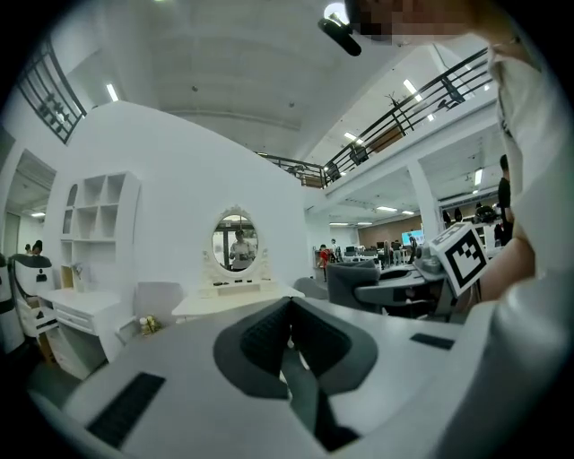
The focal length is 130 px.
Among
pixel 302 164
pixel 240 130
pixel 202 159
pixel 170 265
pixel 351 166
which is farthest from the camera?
pixel 240 130

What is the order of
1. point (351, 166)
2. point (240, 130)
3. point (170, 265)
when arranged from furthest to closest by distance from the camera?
point (240, 130)
point (351, 166)
point (170, 265)

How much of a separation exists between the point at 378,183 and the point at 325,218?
2.490m

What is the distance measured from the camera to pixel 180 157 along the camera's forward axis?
1165mm

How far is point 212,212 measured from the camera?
122.8 centimetres

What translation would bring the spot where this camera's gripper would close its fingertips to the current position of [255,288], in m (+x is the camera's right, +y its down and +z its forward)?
(-0.297, 0.486, 1.072)

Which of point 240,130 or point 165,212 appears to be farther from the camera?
point 240,130

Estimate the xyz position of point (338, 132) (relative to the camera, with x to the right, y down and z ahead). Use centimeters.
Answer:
(179.5, -337.7, 389.9)

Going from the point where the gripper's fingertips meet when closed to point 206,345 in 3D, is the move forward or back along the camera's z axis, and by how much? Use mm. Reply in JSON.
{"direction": "back", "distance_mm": 64}

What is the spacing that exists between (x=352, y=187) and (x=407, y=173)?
1209mm

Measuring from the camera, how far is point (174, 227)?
3.539 feet

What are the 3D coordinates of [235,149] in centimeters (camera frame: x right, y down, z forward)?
(-60.9, -97.0, 142.6)

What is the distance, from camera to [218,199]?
4.158ft

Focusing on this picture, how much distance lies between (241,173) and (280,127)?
3968 millimetres

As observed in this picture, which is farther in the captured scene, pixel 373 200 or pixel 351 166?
pixel 373 200

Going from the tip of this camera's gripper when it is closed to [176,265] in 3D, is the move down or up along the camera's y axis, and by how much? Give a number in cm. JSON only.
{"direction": "down", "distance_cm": 28.0}

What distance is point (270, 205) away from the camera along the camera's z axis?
1.472 meters

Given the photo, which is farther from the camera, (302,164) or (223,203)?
(302,164)

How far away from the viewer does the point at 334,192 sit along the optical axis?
334.1 cm

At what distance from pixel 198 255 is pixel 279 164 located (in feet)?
9.864

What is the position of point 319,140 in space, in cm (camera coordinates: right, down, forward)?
(116.1, -313.6, 414.5)

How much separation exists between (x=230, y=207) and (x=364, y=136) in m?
3.412

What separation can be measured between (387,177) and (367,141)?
3.620 ft

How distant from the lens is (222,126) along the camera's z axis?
376.3 centimetres

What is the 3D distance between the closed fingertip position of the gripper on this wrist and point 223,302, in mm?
1062

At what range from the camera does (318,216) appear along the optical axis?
473.3 centimetres

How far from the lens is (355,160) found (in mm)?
2826
